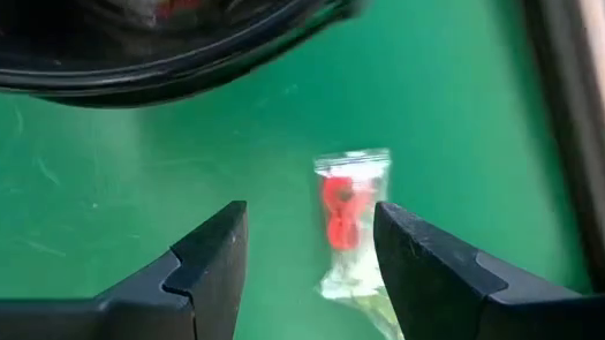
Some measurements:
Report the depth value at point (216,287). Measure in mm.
Around 71 mm.
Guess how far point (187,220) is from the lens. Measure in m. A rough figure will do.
Around 0.19 m.
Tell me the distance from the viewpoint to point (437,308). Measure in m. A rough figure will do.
Around 0.08 m.
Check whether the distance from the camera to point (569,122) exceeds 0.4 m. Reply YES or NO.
NO.
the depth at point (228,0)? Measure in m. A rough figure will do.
Around 0.14 m.
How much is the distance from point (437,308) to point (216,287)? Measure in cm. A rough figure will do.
Around 4 cm.
